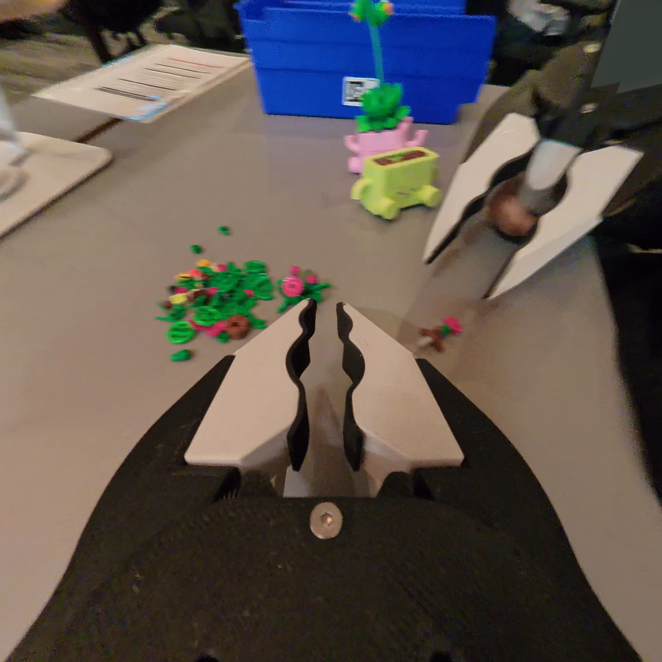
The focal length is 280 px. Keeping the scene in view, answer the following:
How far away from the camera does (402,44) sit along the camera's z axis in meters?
0.315

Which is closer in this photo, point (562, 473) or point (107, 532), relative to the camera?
point (107, 532)

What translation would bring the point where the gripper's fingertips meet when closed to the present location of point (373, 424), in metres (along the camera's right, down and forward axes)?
(0.011, 0.039, -0.080)

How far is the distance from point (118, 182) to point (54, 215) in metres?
0.070

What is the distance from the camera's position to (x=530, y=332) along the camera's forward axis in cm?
20.8

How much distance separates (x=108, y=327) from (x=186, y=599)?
22.1cm

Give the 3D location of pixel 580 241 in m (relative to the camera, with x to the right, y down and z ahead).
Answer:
(0.236, -0.085, 0.263)

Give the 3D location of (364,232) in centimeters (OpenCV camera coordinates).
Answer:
(3.2, -9.4, 26.6)

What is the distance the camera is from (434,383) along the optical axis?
0.085 m

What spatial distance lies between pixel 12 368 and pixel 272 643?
0.253 metres

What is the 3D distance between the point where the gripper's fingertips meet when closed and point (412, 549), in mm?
119

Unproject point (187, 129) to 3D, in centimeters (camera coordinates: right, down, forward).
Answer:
(-19.2, -26.8, 37.0)

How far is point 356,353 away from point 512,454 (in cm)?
5.3

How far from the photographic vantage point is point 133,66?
487 mm

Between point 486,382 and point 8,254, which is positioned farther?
point 8,254

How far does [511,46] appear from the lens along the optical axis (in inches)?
49.59

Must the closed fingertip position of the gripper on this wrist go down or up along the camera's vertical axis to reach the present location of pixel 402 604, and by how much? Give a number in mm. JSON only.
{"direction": "down", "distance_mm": 55}

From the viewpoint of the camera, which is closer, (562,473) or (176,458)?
(176,458)

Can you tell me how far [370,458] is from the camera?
0.071 metres

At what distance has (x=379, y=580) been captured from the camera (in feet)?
0.142

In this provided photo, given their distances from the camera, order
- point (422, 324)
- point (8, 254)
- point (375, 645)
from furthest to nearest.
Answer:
point (8, 254) > point (422, 324) > point (375, 645)

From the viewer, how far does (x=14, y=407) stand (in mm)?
172

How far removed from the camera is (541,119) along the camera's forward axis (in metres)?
0.165

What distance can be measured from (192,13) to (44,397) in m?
2.301

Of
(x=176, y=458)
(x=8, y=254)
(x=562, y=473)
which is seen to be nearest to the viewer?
(x=176, y=458)

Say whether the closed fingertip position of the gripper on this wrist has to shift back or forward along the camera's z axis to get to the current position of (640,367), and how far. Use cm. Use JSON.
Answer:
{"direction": "forward", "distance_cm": 2.9}

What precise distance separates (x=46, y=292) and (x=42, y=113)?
36.8 cm
